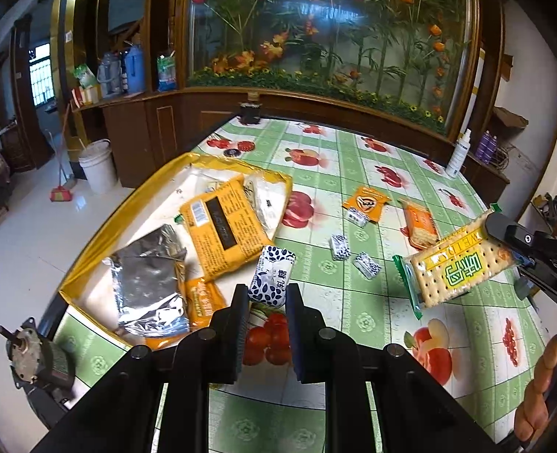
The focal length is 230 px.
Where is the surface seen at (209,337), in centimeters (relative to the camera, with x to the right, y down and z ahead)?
(-2.4, 3.9, 7.1)

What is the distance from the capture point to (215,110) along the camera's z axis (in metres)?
1.244

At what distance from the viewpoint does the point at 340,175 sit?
1.432ft

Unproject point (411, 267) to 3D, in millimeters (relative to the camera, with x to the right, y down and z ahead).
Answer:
(115, 34, 169)

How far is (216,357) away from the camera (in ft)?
0.217

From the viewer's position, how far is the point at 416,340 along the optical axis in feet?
0.658

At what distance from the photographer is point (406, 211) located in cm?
35.7

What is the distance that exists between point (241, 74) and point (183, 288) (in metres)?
1.353

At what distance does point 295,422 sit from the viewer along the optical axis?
138 millimetres

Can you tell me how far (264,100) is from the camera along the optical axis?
3.881 ft

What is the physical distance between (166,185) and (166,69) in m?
1.324

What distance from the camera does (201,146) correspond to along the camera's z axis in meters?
0.447

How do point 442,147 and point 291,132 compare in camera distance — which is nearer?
point 291,132

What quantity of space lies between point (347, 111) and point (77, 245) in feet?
6.385

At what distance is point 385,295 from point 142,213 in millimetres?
334

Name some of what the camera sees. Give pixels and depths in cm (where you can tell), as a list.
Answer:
- small motor [35, 358]
- large orange bag [224, 229]: 21.9 cm
- silver pouch [148, 277]: 17.7 cm
- yellow tray [93, 244]: 19.2 cm
- fruit-print tablecloth [351, 321]: 21.7 cm
- small blue-and-white candy pack [273, 275]: 12.5 cm

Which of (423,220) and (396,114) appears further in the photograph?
(396,114)

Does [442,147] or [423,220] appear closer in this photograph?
[423,220]
